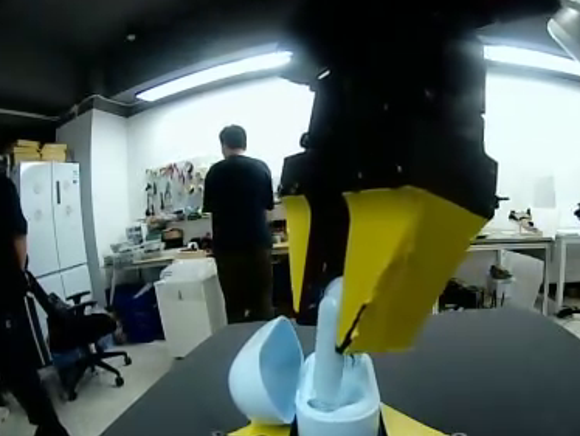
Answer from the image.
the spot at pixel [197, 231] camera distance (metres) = 3.42
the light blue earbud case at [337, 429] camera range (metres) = 0.07
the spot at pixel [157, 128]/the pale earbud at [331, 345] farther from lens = spot at pixel [157, 128]
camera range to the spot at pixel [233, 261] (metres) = 2.01
